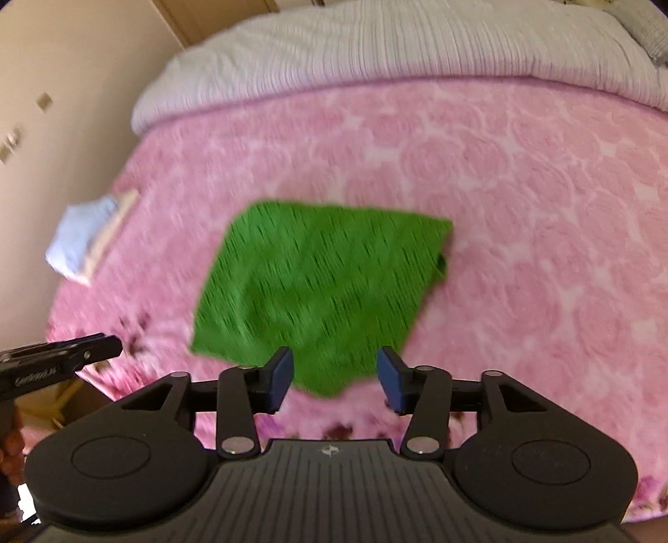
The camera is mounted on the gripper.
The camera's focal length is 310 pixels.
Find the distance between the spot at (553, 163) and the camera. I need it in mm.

Maybe 455 millimeters.

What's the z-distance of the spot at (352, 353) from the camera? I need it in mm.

The spot at (352, 353) sits about 424 millimeters away.

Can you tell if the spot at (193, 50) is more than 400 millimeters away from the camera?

yes

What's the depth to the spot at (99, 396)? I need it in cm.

Approximately 131.6 centimeters.

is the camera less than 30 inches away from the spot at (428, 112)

yes

